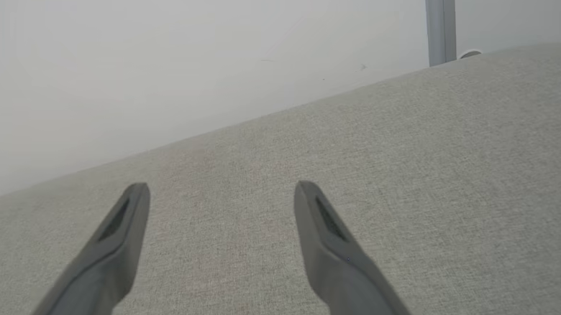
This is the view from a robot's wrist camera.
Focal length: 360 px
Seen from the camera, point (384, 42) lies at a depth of 0.59 m.
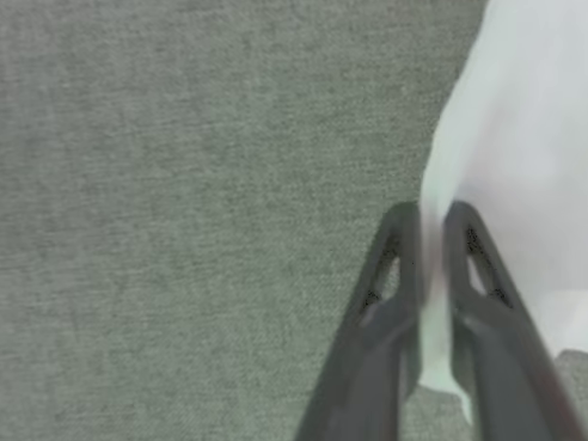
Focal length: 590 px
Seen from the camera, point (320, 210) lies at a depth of 0.15 m.
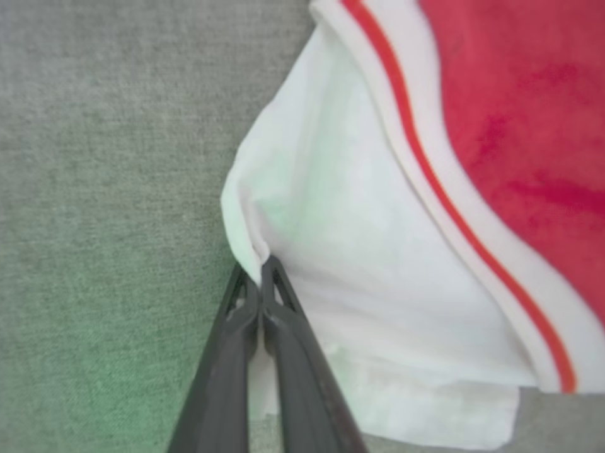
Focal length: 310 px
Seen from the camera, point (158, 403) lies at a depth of 0.10 m.
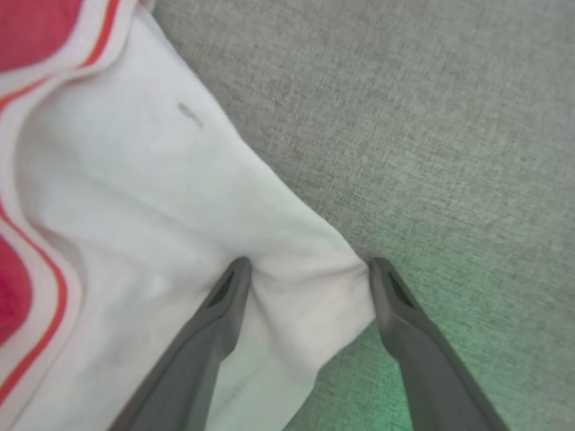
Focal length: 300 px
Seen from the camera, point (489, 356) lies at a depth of 0.08 m.
